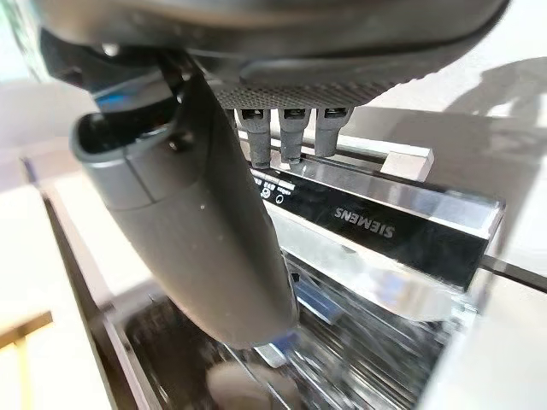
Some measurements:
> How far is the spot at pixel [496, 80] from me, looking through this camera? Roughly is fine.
24 centimeters.
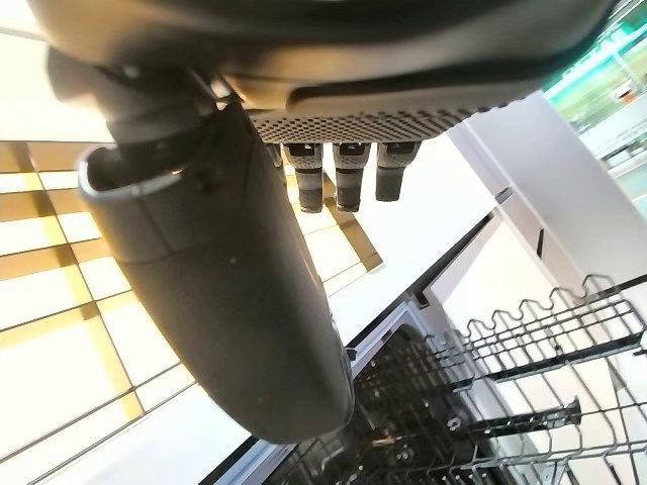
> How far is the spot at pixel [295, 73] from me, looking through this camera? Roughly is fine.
5 centimeters.
